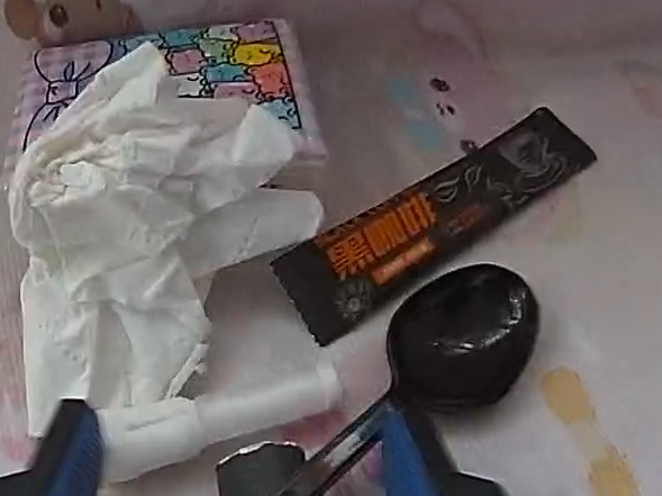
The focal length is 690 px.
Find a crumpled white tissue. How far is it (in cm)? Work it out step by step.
Position in the image: (128, 219)
Endpoints: (24, 371), (244, 99)
Apparent span = sqrt((244 - 24)^2 + (371 - 99)^2) = 350 px
Physical span ≈ 7.5 cm
Distance = focal length * physical span / apparent span = 690 * 7.5 / 350 = 14.8 cm
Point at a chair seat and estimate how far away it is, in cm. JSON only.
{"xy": [634, 207], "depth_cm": 16.7}
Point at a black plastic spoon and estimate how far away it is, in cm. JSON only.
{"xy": [341, 451], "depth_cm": 12.4}
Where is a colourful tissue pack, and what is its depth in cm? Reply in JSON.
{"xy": [229, 73], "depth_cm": 16.3}
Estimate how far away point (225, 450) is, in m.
0.14
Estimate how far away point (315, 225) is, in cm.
15.0
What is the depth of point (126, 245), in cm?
13.7
